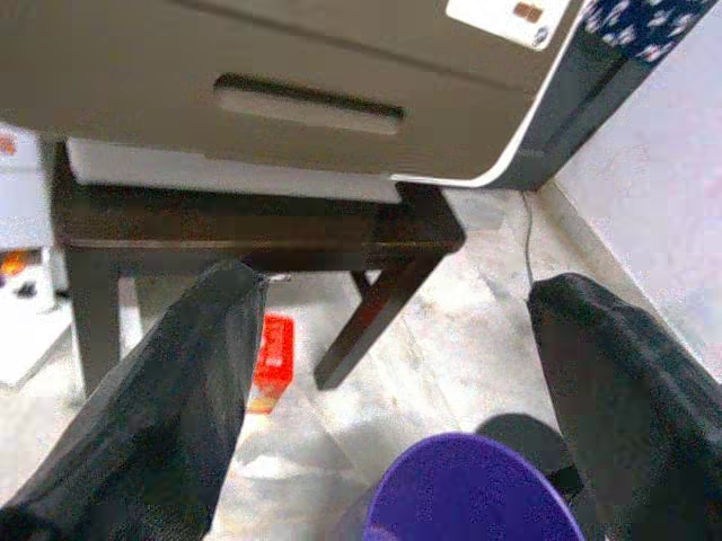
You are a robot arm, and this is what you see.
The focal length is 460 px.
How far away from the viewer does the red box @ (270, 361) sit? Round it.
66 cm

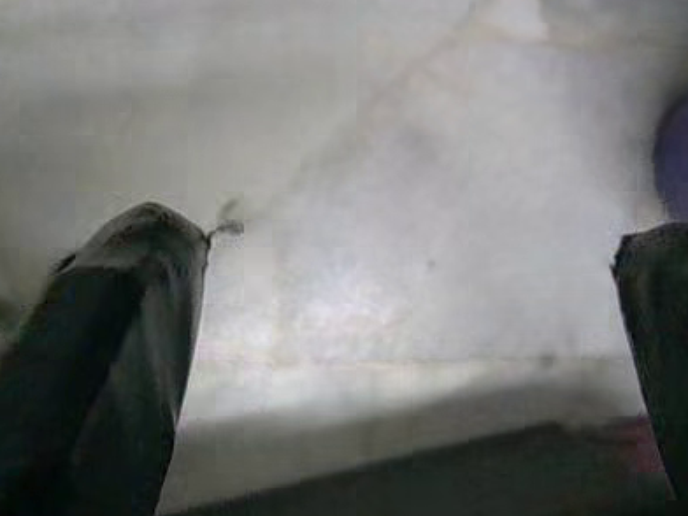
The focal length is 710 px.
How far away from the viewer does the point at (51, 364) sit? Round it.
6 cm

